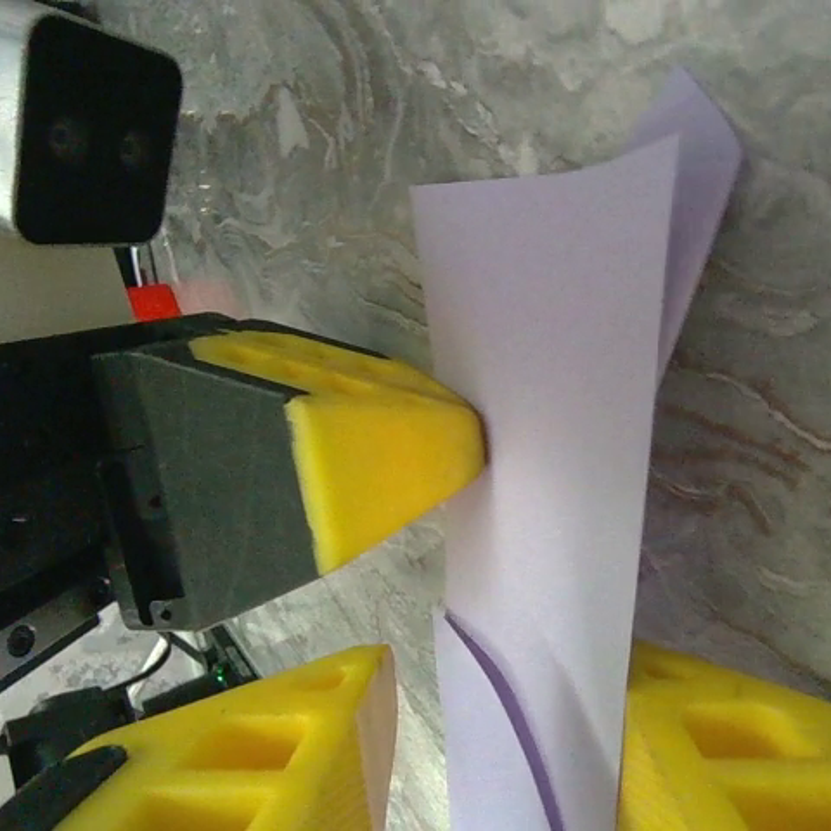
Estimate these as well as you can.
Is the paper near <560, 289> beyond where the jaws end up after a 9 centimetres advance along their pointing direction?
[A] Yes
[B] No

[B]

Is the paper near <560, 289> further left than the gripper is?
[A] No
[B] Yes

[A]

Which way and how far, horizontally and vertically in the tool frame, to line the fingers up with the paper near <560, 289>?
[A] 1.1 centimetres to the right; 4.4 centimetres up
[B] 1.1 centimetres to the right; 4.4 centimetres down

[A]

